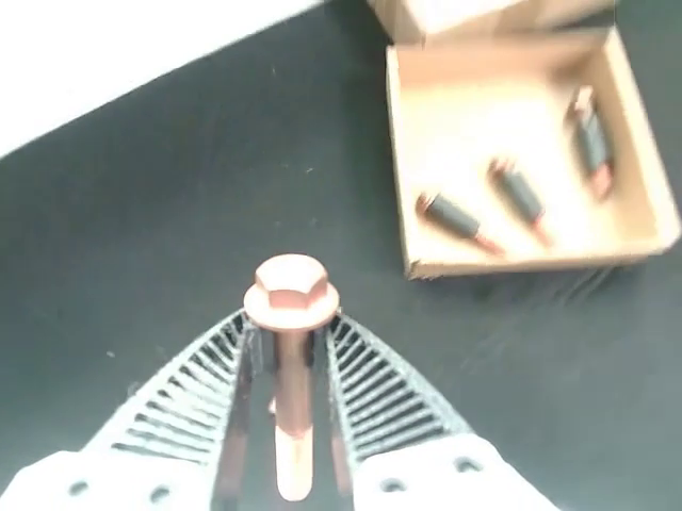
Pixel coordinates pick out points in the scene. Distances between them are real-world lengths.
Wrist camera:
Question: What is the Euclidean distance between pixel 174,82 and pixel 469,75?
Answer: 220 mm

Question: How far from the camera would you say pixel 129,369 is?
Answer: 292 mm

Question: Please estimate how far pixel 129,369 lies from pixel 369,73.
Answer: 266 mm

Question: From where the camera is, is pixel 577,94 the more distant one compared to pixel 150,330? (yes/no)
Answer: yes

Question: If you stretched a string from pixel 150,330 straight to pixel 411,48, how long would it be?
Answer: 257 mm

